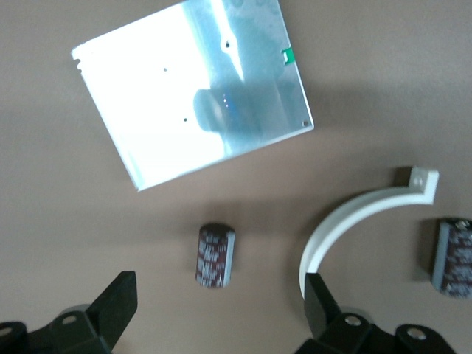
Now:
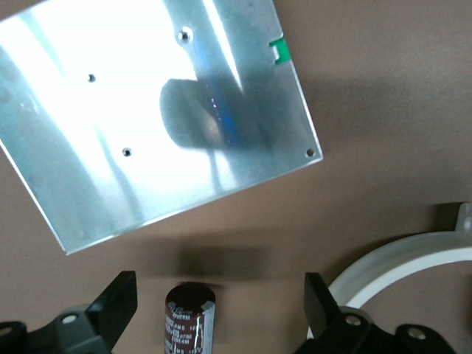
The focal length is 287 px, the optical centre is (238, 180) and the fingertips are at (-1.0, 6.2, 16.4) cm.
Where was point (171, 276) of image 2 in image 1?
[202, 217]
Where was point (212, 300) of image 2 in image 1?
[233, 232]
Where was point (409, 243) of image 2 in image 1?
[375, 194]
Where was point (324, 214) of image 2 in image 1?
[315, 172]
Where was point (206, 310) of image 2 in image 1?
[229, 237]
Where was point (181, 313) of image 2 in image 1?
[212, 237]
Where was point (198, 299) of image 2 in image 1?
[223, 229]
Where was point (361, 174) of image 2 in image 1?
[342, 143]
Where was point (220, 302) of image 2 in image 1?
[237, 238]
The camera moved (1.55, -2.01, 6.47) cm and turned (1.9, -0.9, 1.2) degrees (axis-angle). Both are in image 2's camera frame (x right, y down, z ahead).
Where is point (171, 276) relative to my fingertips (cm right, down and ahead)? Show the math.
Same point in image 1: (202, 217)
Lens distortion: small
Corrected for the turn = (202, 217) rotated by (-1.9, 0.9, -1.2) degrees = (207, 227)
Shift in y = 227 - 276 = -49 px
Pixels from centre = 227 - 180 = 47 px
Depth = (focal length * move down - pixels from centre * move ahead) / shift = (287 * (-2.01) - 47 * 6.47) / (-49) = (-576.87 - 304.09) / (-49) = -880.96 / (-49) = 18.0 cm
Right of the camera = (x - centre x) * depth / focal length = (171 - 238) * 18.0 / 287 = -4.2 cm
Down from the camera = (y - centre y) * depth / focal length = (276 - 180) * 18.0 / 287 = 6.0 cm
Offset = (right, down, depth) - fingertips = (-4.2, 6.0, 18.0) - (-1.0, 6.2, 16.4) = (-3.2, -0.2, 1.6) cm
If I closed now, would that point be between the fingertips? no
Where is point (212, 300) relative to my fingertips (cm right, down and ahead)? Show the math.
Same point in image 1: (233, 232)
Lens distortion: small
Corrected for the turn = (233, 232) rotated by (-1.9, 0.9, -1.2) degrees = (239, 242)
Shift in y = 242 - 300 = -58 px
Pixels from centre = 242 - 180 = 62 px
Depth = (focal length * move down - pixels from centre * move ahead) / shift = (287 * (-2.01) - 62 * 6.47) / (-58) = (-576.87 - 401.14) / (-58) = -978.01 / (-58) = 16.9 cm
Right of the camera = (x - centre x) * depth / focal length = (212 - 238) * 16.9 / 287 = -1.5 cm
Down from the camera = (y - centre y) * depth / focal length = (300 - 180) * 16.9 / 287 = 7.1 cm
Offset = (right, down, depth) - fingertips = (-1.5, 7.1, 16.9) - (-1.0, 6.2, 16.4) = (-0.5, 0.9, 0.5) cm
If I closed now, would that point be between the fingertips? yes
